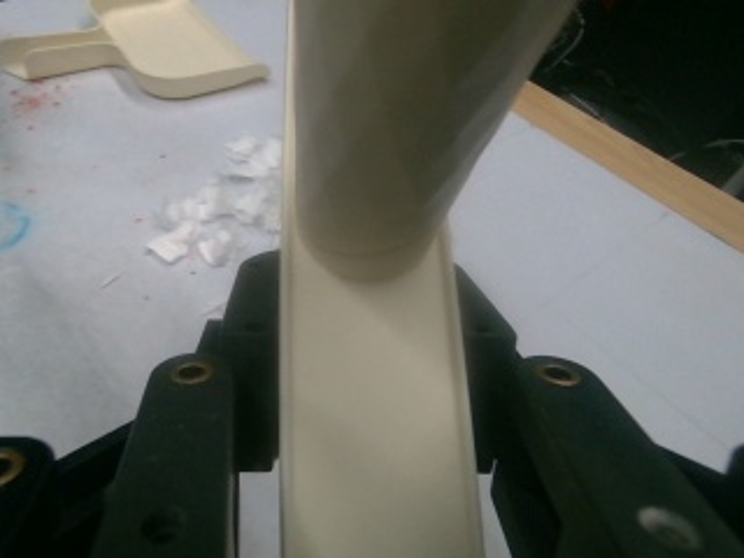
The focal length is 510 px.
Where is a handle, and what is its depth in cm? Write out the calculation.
Position in the image: (66, 52)
Opposite edges: (0, 61), (115, 47)
Apparent size = √((115 − 0)² + (61 − 47)²) = 116 px
Real size ≈ 8.6 cm
Distance = focal length × real size / apparent size = 510 × 8.6 / 116 = 37.8 cm
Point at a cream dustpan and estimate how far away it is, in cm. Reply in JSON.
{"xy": [154, 38], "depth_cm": 44.4}
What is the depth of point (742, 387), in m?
0.260
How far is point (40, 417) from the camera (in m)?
0.217
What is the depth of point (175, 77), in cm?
37.0
